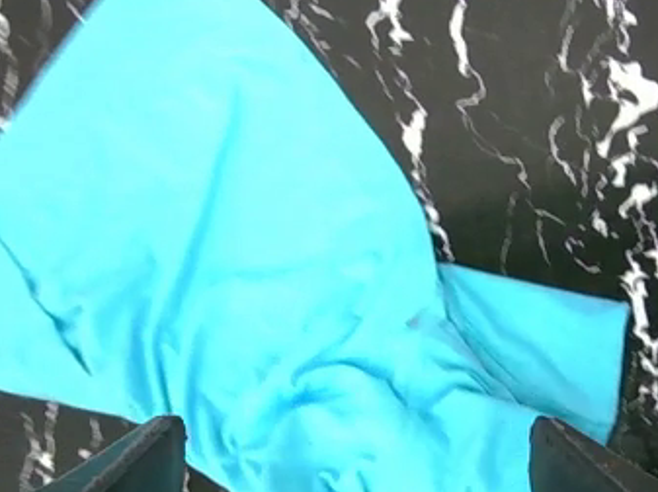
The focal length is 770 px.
The cloth at 188,237 is at a depth of 0.49 m.
